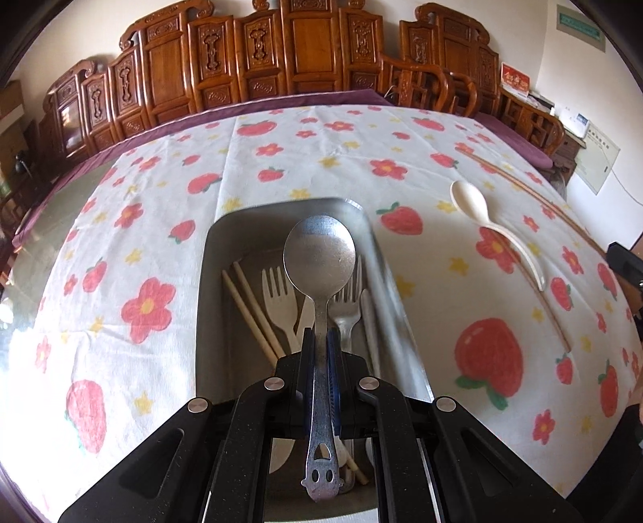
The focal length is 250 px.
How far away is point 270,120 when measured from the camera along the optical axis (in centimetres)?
43.6

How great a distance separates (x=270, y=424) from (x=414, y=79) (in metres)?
1.051

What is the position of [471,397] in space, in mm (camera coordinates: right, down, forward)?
(117, 96, 149)

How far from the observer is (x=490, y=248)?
0.775 feet

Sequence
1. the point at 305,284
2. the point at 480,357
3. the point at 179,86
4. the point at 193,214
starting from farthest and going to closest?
the point at 179,86 > the point at 193,214 > the point at 480,357 > the point at 305,284

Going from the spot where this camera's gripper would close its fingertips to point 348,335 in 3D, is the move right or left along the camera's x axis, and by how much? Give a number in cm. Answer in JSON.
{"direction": "right", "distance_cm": 2.0}

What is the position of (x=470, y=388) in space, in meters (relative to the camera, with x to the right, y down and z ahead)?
(0.118, 0.090, 0.154)

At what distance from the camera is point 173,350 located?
0.172 metres

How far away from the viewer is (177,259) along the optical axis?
0.743 feet

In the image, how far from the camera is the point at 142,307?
194 mm

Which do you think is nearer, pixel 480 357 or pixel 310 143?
pixel 480 357

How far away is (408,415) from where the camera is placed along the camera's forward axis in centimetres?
6.2

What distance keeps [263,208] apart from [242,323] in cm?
9.3

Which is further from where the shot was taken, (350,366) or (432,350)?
(432,350)

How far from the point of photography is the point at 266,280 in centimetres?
19.5

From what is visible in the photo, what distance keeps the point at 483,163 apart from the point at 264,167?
1.286 ft

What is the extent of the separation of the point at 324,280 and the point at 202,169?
1.015 feet

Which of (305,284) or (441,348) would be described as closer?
(305,284)

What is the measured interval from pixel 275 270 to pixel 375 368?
0.375 ft

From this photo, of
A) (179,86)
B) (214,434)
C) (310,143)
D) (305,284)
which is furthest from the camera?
(179,86)

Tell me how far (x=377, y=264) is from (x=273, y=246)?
101mm

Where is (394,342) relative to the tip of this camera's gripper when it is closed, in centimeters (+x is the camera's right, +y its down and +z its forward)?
(4.9, 1.1, 2.4)

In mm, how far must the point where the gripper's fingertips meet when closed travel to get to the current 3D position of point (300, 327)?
48

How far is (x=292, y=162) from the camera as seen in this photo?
0.326m

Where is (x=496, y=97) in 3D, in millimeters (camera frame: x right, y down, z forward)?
(1075, -1082, 929)

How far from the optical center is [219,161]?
1.114 ft

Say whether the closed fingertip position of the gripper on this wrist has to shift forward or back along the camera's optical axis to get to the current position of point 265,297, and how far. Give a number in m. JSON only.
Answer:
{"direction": "forward", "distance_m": 0.058}
